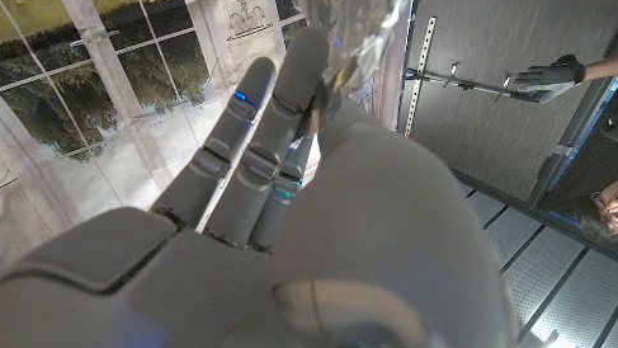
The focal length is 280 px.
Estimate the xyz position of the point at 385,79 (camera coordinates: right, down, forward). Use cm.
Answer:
(25.3, -29.7, 100.9)

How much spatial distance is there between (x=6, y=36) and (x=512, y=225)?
7.345 feet

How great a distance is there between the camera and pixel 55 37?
436 mm

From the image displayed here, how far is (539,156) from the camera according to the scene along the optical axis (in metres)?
1.717

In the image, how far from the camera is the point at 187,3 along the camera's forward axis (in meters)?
0.514

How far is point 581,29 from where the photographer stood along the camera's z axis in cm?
141.4

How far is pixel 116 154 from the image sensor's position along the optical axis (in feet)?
1.742

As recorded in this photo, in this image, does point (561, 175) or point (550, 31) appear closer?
point (550, 31)

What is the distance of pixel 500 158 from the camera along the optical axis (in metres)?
1.880

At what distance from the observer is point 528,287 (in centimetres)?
155.8

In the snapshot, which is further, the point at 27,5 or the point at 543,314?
the point at 543,314

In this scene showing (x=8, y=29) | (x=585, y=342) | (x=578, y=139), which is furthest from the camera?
(x=578, y=139)

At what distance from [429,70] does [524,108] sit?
0.585m

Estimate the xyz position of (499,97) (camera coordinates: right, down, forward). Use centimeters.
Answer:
(105.6, -39.5, 172.3)

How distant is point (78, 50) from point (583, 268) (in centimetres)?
220.1

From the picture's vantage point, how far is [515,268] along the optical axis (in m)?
1.631

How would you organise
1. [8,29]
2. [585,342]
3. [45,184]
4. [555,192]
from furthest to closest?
[555,192]
[585,342]
[45,184]
[8,29]

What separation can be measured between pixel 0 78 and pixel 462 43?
204.0 centimetres

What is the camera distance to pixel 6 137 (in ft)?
1.470

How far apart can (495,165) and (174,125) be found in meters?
1.982

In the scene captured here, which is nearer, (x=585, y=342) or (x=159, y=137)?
(x=159, y=137)

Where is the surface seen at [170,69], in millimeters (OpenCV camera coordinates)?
(-271, -188, 531)

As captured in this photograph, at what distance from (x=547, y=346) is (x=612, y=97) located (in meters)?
1.072
